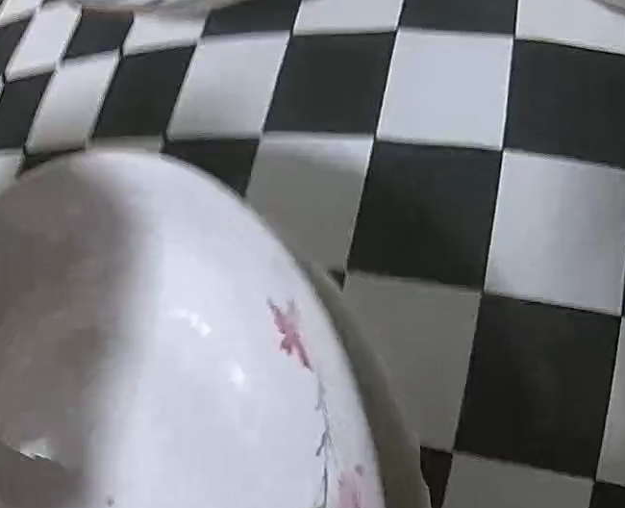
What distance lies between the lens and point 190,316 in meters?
0.185

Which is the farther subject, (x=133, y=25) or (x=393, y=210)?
(x=133, y=25)

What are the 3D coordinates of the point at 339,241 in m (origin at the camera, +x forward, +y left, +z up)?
(0.202, -0.009, 0.004)

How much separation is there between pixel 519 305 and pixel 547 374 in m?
0.023

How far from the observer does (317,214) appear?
0.208 meters

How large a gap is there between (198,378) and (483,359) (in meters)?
0.090

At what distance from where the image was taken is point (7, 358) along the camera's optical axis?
206mm

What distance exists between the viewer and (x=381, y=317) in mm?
189

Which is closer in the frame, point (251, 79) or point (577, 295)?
point (577, 295)

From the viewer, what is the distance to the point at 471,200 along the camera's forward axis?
0.193m

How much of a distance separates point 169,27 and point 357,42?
0.099 metres

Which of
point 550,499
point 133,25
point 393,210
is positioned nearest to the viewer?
point 550,499

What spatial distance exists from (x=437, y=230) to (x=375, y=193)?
0.084ft

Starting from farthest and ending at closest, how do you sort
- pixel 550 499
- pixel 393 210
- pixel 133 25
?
pixel 133 25, pixel 393 210, pixel 550 499

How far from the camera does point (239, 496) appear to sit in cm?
16.8

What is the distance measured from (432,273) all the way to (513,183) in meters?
0.042

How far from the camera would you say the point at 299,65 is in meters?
0.232

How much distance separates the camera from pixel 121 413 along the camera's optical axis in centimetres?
19.3

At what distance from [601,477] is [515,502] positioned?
0.090ft

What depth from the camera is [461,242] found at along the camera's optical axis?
0.621 ft

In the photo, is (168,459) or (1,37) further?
(1,37)

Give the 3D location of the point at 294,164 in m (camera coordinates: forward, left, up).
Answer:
(0.218, 0.007, 0.033)

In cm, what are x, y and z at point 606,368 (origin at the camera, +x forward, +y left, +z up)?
(16.2, -8.9, -3.1)
